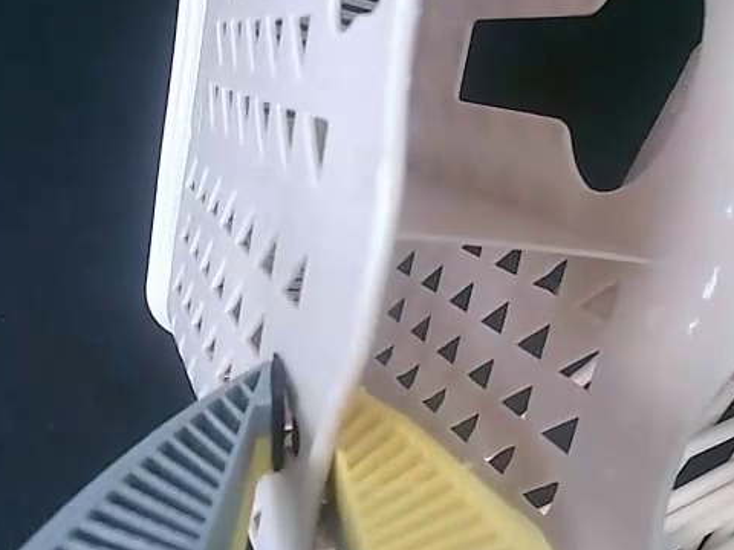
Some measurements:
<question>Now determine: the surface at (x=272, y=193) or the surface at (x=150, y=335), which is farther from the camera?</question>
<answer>The surface at (x=150, y=335) is further.</answer>
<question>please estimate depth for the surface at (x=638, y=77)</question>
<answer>About 9.4 inches from the camera.</answer>
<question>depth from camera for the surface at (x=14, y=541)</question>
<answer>It's roughly 11.3 inches from the lens.</answer>
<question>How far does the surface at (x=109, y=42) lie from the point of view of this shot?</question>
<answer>10.5 inches from the camera.</answer>
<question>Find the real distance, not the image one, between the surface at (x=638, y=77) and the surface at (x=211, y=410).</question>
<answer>Close to 7.6 inches.</answer>
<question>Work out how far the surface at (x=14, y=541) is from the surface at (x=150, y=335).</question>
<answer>4.2 inches</answer>
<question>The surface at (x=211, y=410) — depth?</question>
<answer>About 4.4 inches.</answer>
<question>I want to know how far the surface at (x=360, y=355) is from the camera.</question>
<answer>The camera is 4.2 inches from the surface at (x=360, y=355).</answer>
